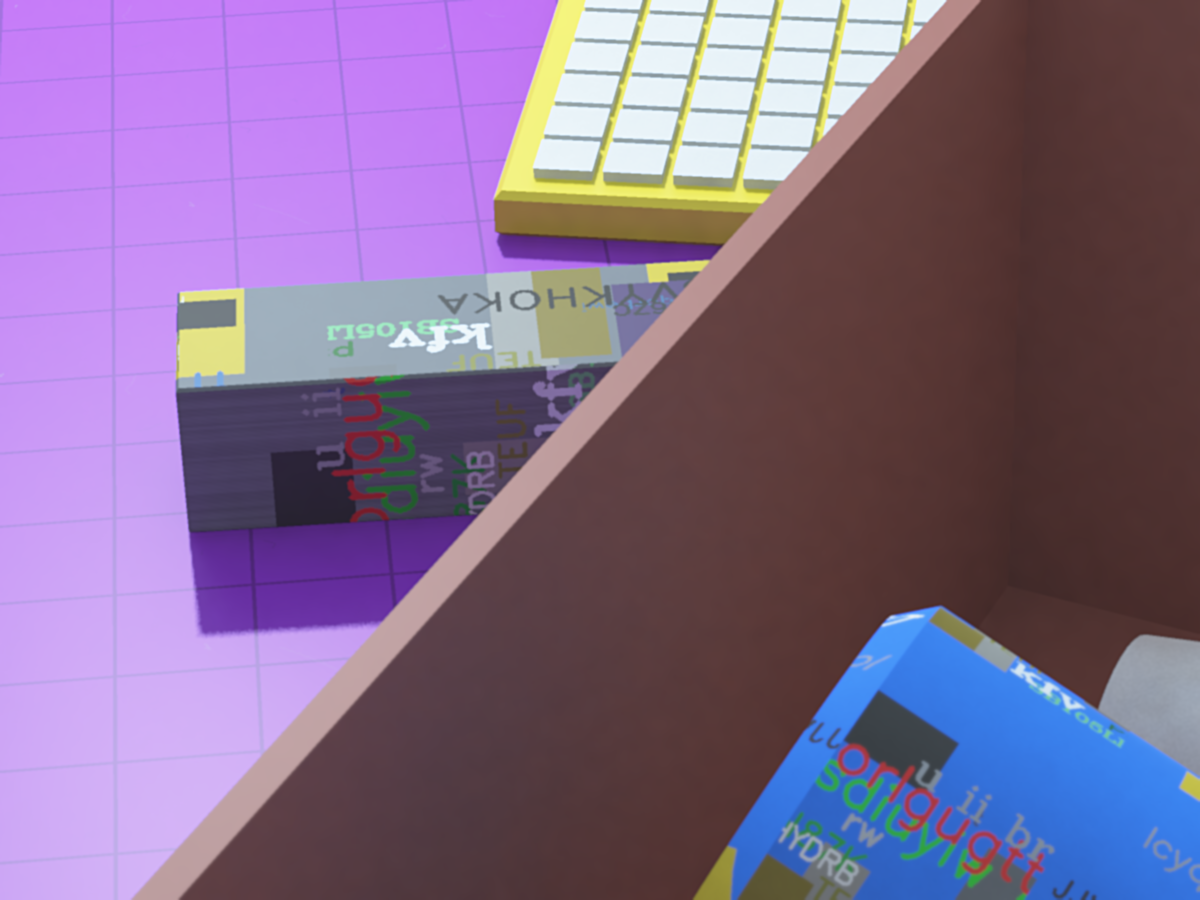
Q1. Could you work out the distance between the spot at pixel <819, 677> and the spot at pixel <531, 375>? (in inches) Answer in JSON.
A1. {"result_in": 6.0}

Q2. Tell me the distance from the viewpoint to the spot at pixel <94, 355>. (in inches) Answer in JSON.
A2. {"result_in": 43.2}

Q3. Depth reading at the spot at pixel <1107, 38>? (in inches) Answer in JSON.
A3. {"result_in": 35.7}

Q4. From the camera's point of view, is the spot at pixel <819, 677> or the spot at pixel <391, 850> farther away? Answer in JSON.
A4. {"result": "spot at pixel <819, 677>"}

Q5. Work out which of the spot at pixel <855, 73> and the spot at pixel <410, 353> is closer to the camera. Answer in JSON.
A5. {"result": "spot at pixel <410, 353>"}

